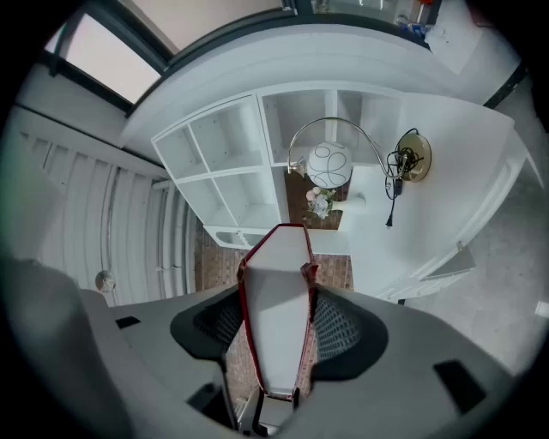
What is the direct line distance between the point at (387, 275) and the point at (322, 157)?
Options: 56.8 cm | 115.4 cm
56.8 cm
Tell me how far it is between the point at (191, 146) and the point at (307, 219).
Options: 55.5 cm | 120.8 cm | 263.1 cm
120.8 cm
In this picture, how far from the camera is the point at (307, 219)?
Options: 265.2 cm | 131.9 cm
131.9 cm
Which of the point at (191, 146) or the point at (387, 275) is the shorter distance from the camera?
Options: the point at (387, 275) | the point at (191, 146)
the point at (387, 275)
